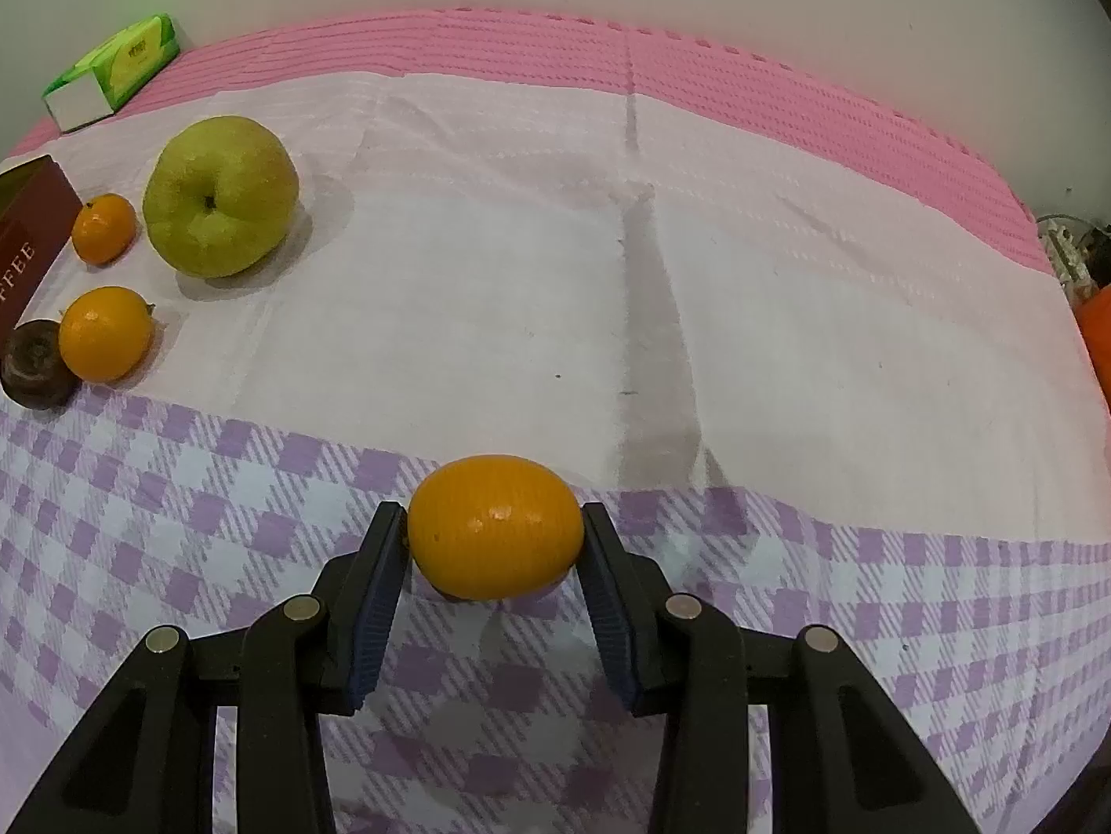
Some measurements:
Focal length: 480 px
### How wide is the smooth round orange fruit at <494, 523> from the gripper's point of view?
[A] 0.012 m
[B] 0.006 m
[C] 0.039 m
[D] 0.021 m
C

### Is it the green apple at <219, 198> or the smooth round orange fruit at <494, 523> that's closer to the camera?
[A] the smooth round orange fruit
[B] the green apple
A

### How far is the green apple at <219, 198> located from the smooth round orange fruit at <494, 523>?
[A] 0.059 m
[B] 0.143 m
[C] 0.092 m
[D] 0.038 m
B

